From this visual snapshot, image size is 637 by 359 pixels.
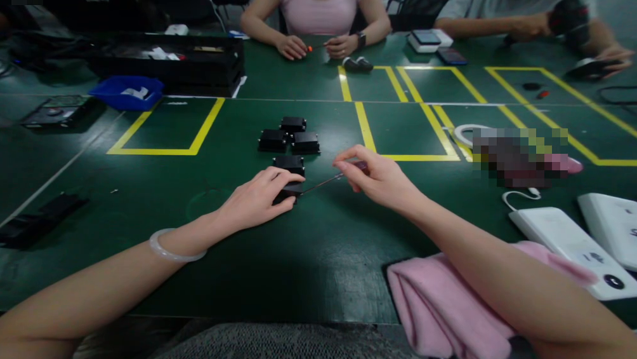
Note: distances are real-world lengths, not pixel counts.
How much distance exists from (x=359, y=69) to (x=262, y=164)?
57.0 cm

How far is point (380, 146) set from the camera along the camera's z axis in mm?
445

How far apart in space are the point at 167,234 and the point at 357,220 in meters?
0.263

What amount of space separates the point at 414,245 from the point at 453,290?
7.6 centimetres

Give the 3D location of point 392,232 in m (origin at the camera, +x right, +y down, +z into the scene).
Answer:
(0.111, 0.108, 0.309)

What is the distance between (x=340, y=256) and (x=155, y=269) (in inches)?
8.95

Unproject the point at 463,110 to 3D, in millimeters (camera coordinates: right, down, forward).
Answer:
(364, -232, 547)

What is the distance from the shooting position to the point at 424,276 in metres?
0.234

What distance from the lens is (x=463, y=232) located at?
22.7 centimetres

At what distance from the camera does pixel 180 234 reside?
230 millimetres

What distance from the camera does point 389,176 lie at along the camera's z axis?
23.7 cm

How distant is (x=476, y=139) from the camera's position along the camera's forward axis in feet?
1.419

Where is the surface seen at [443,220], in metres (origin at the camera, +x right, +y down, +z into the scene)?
(0.138, 0.061, 0.232)

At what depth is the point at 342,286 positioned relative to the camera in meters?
0.261

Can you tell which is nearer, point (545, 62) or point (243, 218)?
point (243, 218)

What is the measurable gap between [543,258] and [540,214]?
0.319 feet

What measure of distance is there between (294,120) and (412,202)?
32.3 centimetres

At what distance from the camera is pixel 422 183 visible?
1.434 ft

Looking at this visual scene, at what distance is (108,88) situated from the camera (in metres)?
0.465
